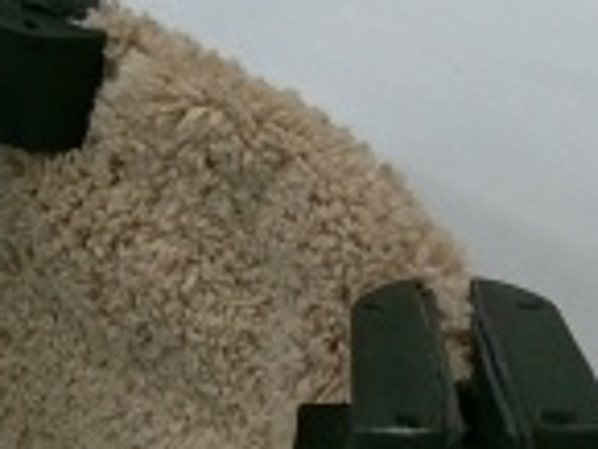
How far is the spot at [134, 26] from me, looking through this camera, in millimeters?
166 mm

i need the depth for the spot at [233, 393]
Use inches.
6 in

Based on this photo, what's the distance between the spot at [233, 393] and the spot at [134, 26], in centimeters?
7 cm

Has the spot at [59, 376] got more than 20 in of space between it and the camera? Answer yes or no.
no

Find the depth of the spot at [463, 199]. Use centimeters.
29 cm

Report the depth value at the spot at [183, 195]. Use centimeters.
15 cm

